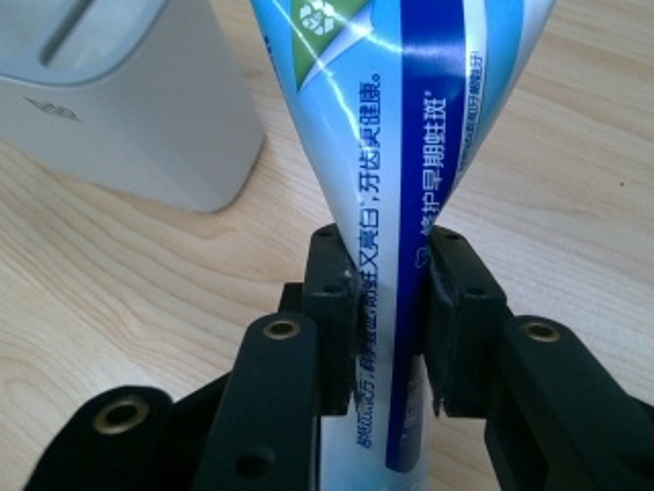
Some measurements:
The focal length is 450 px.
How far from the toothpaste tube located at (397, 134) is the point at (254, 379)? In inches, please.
About 1.8 in.
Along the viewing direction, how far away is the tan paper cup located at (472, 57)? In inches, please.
This photo doesn't show any tan paper cup.
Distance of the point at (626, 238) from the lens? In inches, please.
About 8.3 in.
